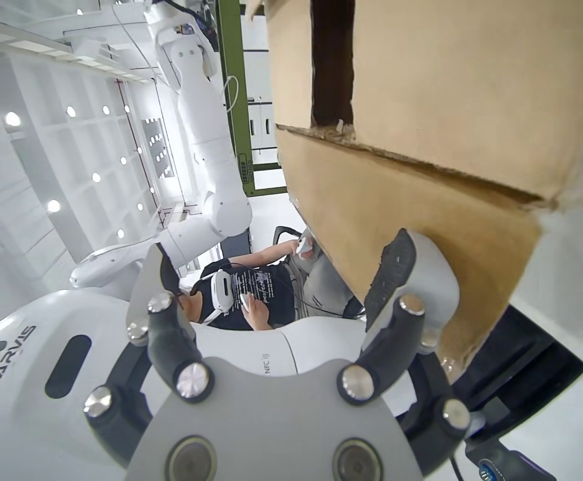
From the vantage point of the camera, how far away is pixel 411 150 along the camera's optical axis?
0.093 metres

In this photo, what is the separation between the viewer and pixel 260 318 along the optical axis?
777mm

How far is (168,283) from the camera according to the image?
3.72 inches

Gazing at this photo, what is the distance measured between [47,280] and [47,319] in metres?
5.391

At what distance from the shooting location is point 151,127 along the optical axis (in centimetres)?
611.5

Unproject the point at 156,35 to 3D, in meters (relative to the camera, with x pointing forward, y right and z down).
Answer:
(0.335, -0.208, -0.325)

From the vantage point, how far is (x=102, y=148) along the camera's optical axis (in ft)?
16.843

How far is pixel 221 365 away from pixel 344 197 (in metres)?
0.133

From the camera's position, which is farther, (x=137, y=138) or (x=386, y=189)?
(x=137, y=138)

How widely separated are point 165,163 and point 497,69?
7719 mm

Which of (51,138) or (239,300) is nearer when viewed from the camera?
(239,300)

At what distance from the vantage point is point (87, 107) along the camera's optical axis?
478.2 centimetres

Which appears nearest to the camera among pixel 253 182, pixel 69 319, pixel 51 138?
pixel 69 319

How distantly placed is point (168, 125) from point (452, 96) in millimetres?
7257

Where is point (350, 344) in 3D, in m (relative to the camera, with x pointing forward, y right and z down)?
(0.315, 0.101, 0.168)

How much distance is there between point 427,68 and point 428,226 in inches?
2.43

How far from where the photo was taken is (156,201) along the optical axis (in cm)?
682.3

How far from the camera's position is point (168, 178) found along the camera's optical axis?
263.38 inches

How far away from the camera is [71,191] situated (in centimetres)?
416.8

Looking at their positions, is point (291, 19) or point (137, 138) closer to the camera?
point (291, 19)

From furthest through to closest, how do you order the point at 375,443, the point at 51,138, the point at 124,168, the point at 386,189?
the point at 124,168, the point at 51,138, the point at 386,189, the point at 375,443

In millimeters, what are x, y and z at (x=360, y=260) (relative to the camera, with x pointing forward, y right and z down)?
(158, 57, 22)

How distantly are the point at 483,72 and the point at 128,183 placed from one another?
7.387 meters
